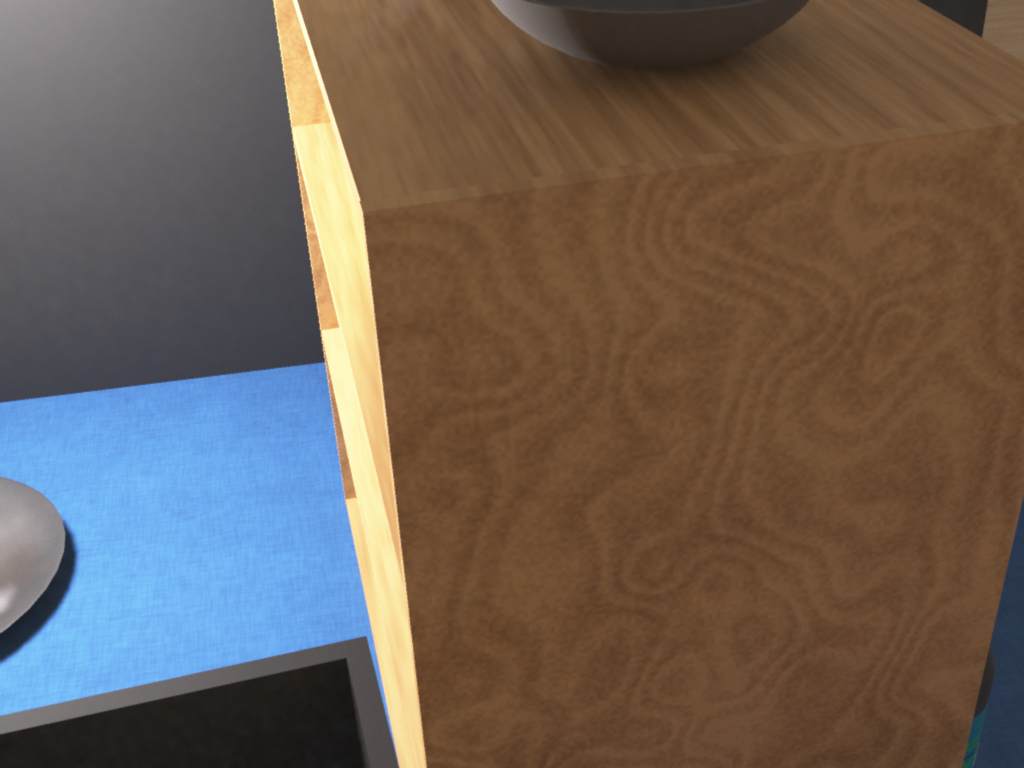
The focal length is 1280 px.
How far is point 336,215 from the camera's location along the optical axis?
77.8cm

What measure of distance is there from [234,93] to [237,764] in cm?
62.2

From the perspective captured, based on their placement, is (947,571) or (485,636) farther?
(947,571)

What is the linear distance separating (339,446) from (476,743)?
0.547m

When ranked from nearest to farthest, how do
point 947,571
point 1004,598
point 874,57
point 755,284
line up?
point 755,284 → point 874,57 → point 947,571 → point 1004,598

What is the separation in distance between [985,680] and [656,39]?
0.440 meters

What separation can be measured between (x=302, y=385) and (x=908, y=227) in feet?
2.886

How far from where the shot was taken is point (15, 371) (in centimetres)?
123.2

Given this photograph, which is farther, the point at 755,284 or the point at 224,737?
the point at 224,737

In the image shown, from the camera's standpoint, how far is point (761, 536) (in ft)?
1.657

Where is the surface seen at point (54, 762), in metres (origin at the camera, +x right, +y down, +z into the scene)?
(-0.246, 0.204, 0.689)

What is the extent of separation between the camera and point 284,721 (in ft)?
2.357

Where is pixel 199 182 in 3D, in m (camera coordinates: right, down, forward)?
(-0.283, -0.183, 1.161)

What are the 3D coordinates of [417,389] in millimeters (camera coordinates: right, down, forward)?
(-32, 2, 431)

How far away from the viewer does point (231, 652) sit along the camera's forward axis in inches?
37.41

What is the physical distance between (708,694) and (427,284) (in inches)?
9.50

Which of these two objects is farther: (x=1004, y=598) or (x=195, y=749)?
(x=1004, y=598)

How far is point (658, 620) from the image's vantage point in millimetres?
517

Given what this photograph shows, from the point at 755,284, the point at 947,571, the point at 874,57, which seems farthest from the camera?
the point at 947,571

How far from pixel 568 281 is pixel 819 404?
0.384 feet

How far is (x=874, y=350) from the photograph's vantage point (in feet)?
1.535

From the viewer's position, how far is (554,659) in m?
0.515

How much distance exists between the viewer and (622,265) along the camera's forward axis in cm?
42.4
